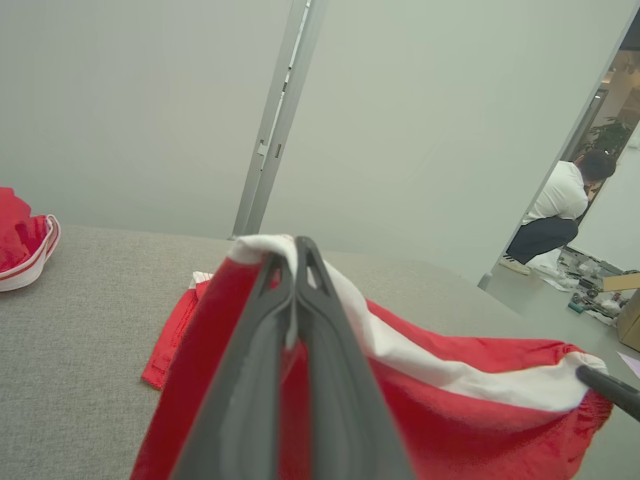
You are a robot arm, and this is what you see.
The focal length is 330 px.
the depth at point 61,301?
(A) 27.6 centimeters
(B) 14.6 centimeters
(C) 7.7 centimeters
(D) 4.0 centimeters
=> (A)
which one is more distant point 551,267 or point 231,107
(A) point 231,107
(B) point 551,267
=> (B)
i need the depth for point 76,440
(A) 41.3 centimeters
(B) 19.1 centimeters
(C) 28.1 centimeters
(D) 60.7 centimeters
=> (B)
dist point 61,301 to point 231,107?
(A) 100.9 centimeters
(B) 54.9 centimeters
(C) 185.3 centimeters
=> (B)
